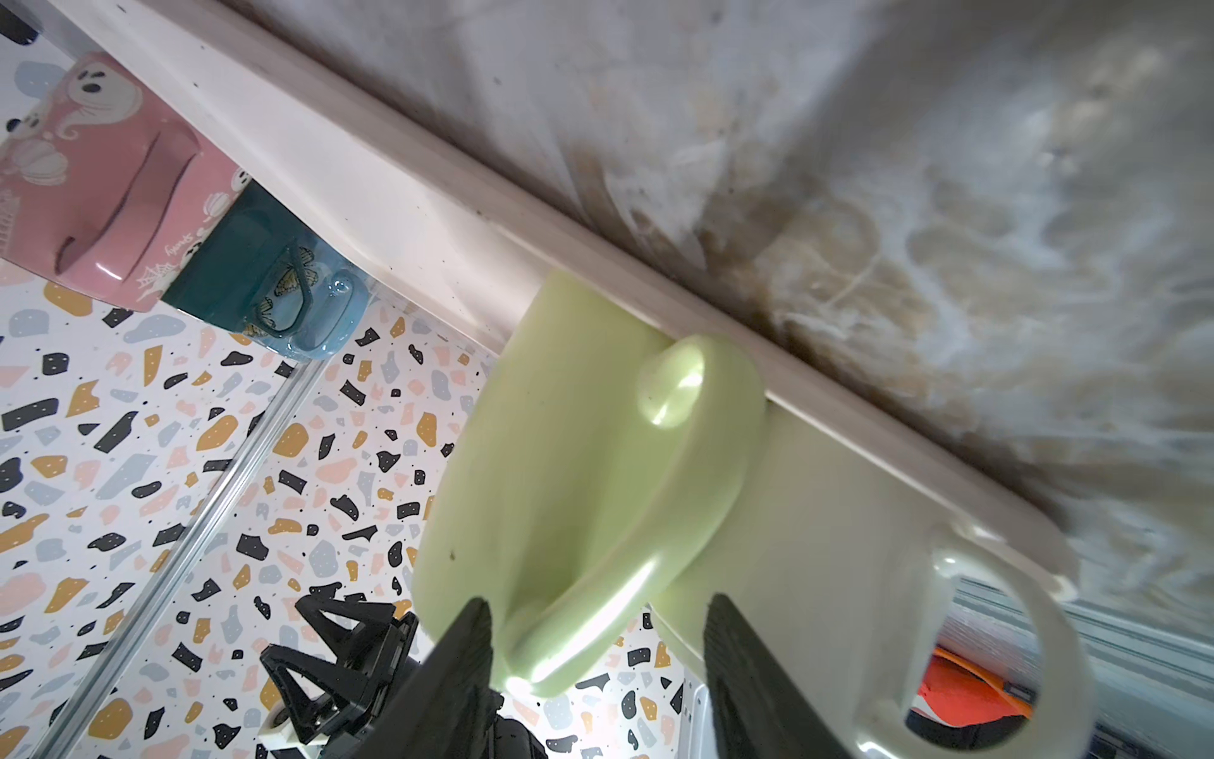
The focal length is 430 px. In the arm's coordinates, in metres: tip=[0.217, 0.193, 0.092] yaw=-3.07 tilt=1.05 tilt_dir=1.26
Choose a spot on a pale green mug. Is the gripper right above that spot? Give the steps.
Pale green mug: at (557, 461)
Where the gripper would land: (592, 619)
Gap right in the picture ≈ -0.024 m
Gap up in the picture ≈ -0.005 m, after correcting for the viewing angle (in raw pixels, the point is above the landing spot)
Picture right, in the arm's axes = (cos(yaw), sin(yaw)) = (cos(-3.07), sin(-3.07)) = (-0.997, -0.072)
Picture up, in the arm's axes = (-sin(yaw), cos(yaw)) = (0.072, -0.997)
Move = gap right · picture right + gap up · picture up = -0.024 · (-0.997, -0.072) + (-0.005) · (0.072, -0.997) = (0.024, 0.007) m
Goal = tip + move = (0.217, 0.193) + (0.024, 0.007) = (0.241, 0.200) m
Length of the move = √(0.024² + 0.007²) = 0.025 m
Lined up (within 0.02 m)? 0.025 ≥ 0.02, so no
